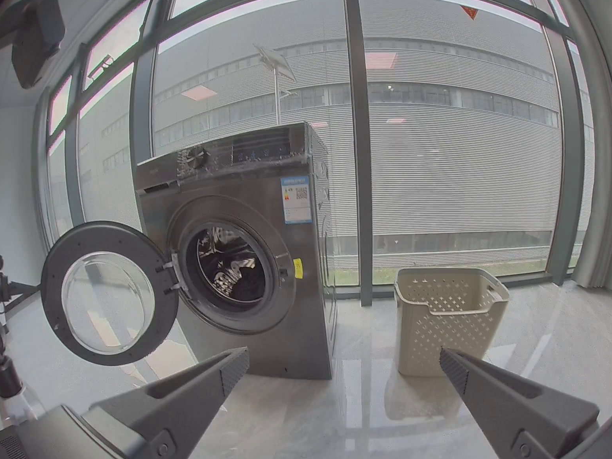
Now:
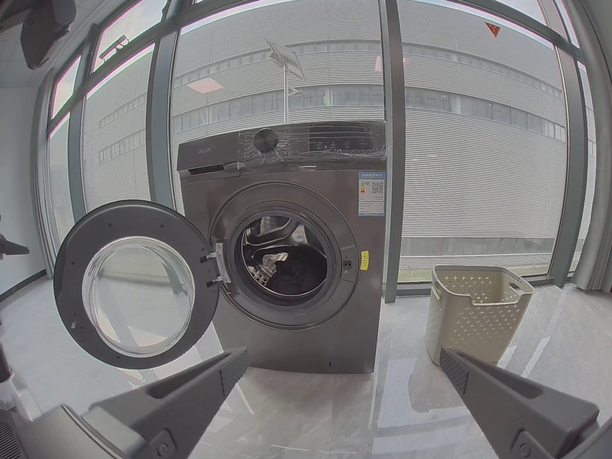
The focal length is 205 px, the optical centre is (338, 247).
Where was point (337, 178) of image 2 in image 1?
[261, 187]
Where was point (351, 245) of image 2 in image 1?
[284, 253]
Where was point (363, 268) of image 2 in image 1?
[298, 276]
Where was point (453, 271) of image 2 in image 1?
[423, 274]
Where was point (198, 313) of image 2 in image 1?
[158, 318]
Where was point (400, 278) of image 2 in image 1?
[379, 280]
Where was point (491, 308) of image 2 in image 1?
[456, 317]
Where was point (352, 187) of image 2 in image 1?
[275, 194]
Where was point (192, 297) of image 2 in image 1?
[151, 303]
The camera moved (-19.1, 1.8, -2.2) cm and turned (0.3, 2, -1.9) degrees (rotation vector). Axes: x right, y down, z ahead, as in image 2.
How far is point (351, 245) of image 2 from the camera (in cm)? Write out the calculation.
Match in image 1: (284, 253)
Lens distortion: small
With the camera's turn undone = (284, 253) rotated by (-0.3, -2, 1.9) degrees = (276, 252)
Disparity in x = 276 - 351 = -75 px
Pixels from centre = 276 - 338 = -62 px
Depth = (focal length * move right - pixels from centre * move ahead) / disparity = (205 * (-19.1) - (-62) * (-2.2)) / (-75) = (-3915.5 - 136.4) / (-75) = -4051.9 / (-75) = 54.0 cm
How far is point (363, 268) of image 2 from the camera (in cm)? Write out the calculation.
Match in image 1: (298, 276)
Lens distortion: small
With the camera's turn undone = (298, 276) rotated by (-0.3, -2, 1.9) degrees = (290, 276)
Disparity in x = 290 - 363 = -73 px
Pixels from centre = 290 - 338 = -48 px
Depth = (focal length * move right - pixels from centre * move ahead) / disparity = (205 * (-19.1) - (-48) * (-2.2)) / (-73) = (-3915.5 - 105.6) / (-73) = -4021.1 / (-73) = 55.1 cm
